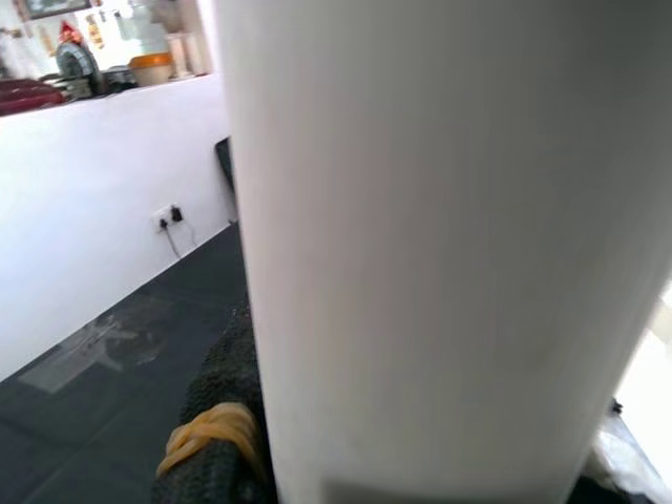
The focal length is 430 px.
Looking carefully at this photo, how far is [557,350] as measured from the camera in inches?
1.98

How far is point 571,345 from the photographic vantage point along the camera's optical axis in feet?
0.166

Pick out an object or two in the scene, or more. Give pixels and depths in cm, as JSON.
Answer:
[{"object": "white leg", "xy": [441, 240], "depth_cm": 4.4}]

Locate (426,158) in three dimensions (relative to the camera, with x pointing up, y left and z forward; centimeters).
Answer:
(0.9, -0.8, 4.1)

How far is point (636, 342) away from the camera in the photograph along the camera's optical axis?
57 mm

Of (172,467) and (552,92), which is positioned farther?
(172,467)

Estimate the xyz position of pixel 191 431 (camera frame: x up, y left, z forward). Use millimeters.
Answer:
(-29, 23, 65)

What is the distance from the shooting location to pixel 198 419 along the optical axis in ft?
0.221

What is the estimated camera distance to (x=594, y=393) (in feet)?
0.188

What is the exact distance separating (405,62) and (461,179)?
12 millimetres

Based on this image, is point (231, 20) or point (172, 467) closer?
point (231, 20)

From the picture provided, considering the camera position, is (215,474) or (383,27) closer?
(383,27)

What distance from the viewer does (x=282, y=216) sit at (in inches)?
1.88

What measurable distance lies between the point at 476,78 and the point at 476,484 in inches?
2.15

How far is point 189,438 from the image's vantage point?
6.4 cm

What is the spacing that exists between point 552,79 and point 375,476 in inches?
2.16

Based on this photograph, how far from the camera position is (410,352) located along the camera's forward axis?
50 mm
